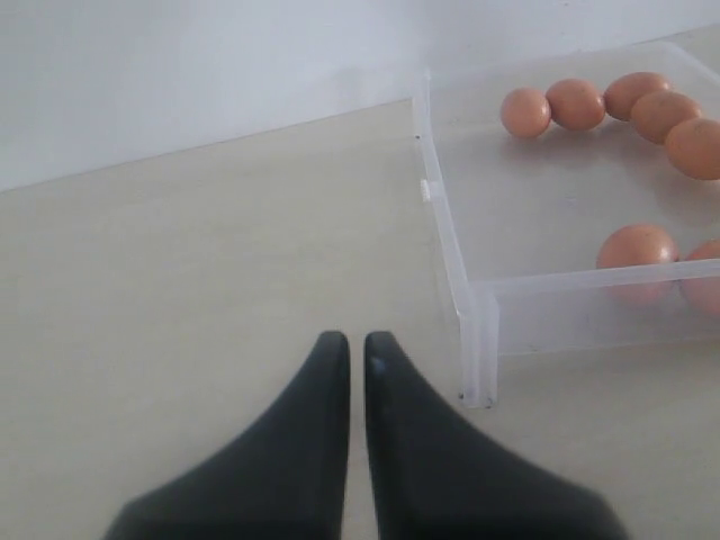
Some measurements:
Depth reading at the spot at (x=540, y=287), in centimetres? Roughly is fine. About 25 cm
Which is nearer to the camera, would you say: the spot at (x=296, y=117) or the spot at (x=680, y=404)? The spot at (x=680, y=404)
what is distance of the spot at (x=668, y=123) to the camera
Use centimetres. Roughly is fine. About 42 cm
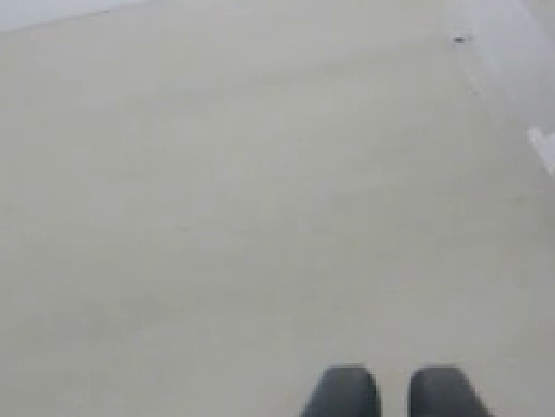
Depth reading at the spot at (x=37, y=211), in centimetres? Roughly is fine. About 49 cm
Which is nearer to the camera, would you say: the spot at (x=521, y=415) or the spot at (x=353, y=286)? The spot at (x=521, y=415)
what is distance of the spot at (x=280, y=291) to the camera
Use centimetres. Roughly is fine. About 41 cm
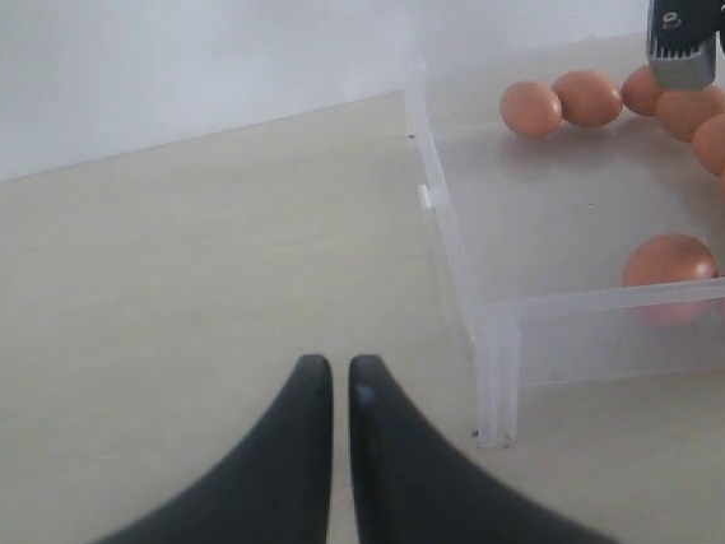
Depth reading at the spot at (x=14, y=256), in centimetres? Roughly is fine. About 51 cm
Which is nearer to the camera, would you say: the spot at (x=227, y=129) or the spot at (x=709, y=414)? The spot at (x=709, y=414)
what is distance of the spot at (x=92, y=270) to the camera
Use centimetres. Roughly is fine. About 47 cm
